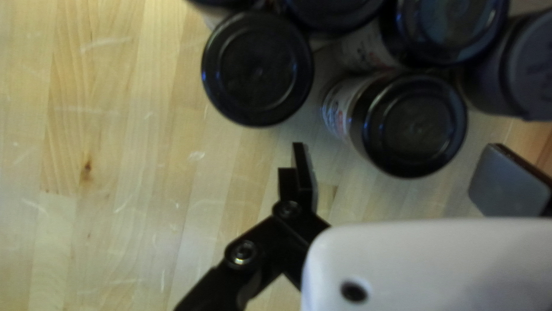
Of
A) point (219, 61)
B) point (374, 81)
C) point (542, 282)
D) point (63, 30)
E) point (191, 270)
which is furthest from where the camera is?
point (191, 270)

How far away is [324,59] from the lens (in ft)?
0.723

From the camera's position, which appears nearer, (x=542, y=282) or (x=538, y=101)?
(x=542, y=282)

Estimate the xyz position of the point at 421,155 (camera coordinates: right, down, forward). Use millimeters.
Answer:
(63, 2, 126)

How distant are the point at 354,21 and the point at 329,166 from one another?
0.141 meters

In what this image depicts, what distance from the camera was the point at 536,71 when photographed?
116 mm

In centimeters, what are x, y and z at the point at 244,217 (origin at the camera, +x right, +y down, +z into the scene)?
(-2.1, 5.4, 24.6)

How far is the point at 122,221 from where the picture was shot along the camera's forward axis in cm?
24.3

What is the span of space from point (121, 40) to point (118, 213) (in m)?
0.132

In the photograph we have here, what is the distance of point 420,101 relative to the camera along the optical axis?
12.1cm

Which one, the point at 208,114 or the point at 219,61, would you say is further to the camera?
the point at 208,114

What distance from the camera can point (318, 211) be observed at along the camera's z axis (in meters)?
0.248

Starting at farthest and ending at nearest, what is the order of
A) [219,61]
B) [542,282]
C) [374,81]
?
[374,81]
[219,61]
[542,282]

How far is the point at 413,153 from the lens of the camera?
126mm

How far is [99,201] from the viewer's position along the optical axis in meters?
0.239

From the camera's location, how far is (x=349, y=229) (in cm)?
9.2

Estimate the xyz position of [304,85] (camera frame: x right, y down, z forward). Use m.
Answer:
(0.014, -0.025, 0.118)

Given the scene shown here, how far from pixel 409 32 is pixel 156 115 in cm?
17.8

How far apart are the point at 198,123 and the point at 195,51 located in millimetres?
53

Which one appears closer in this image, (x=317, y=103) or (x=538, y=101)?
(x=538, y=101)

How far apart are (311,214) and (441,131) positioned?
0.064 m

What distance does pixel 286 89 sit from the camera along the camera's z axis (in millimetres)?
117

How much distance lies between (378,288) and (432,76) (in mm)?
90
